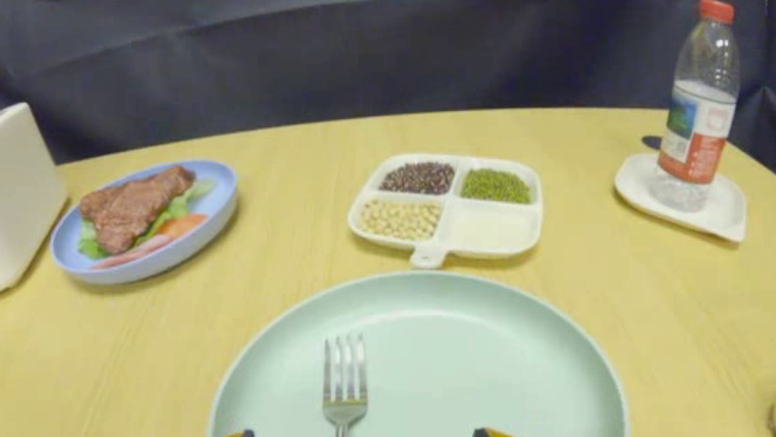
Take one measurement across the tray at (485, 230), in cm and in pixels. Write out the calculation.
Physical span ≈ 16.8 cm
Opposite edges: (349, 211), (542, 211)
Span in pixels = 542 - 349 = 193 px
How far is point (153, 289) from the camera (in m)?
0.336
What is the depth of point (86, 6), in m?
0.529
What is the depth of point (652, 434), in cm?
18.6
